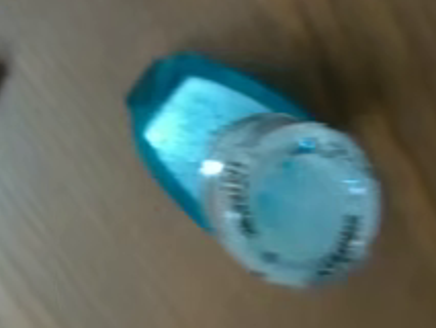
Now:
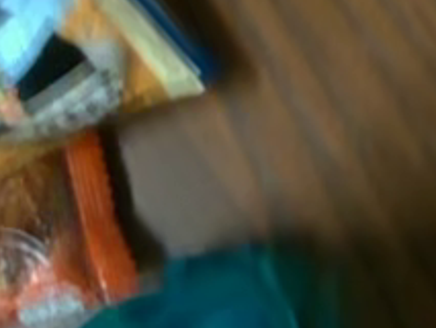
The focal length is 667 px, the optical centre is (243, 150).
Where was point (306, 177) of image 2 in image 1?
out of view
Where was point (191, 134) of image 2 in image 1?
out of view
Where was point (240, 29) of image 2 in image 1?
out of view
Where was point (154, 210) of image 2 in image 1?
out of view
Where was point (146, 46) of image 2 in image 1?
out of view
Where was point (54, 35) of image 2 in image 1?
out of view
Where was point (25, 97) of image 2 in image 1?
out of view
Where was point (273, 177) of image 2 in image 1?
out of view
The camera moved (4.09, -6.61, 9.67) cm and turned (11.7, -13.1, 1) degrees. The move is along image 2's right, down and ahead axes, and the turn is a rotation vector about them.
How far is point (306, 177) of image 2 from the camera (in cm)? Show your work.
Same point in image 1: out of view, so can't triangulate
Depth by eye ≈ 20.3 cm
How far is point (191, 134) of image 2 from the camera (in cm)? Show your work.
Same point in image 1: out of view, so can't triangulate
Depth by eye ≈ 20.6 cm
